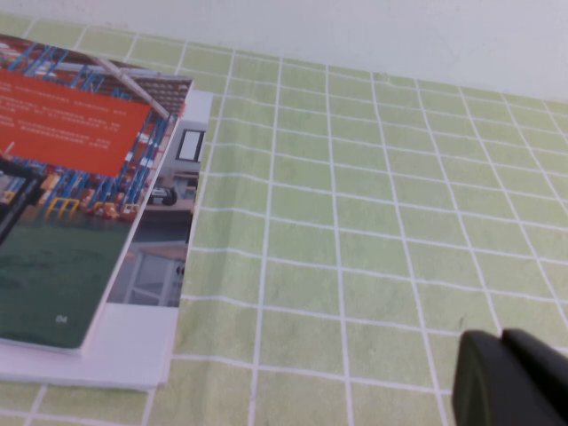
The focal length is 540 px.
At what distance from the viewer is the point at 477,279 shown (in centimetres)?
37.7

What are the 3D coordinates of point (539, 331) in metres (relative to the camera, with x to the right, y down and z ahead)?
(0.165, 0.069, 0.351)

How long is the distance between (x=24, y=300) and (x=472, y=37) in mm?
520

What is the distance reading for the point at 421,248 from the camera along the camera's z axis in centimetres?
39.0

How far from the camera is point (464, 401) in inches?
4.33

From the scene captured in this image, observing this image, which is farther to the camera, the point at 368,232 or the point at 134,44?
the point at 134,44

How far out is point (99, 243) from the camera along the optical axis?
1.045 ft

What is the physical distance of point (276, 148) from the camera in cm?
45.0

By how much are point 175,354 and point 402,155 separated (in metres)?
0.287

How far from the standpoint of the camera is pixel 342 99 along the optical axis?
54.1 centimetres

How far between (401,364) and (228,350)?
10.1cm

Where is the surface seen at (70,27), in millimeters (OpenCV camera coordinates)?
(-215, -199, 548)

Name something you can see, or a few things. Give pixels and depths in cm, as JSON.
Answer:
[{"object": "page", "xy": [62, 169], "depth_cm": 35.9}, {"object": "white booklet", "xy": [155, 294], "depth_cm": 30.2}]

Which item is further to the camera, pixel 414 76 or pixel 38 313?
pixel 414 76

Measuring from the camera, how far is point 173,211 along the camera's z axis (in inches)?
13.91

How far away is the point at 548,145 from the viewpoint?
54.6 centimetres

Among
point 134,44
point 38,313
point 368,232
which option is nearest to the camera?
point 38,313

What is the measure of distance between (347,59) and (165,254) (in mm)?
370
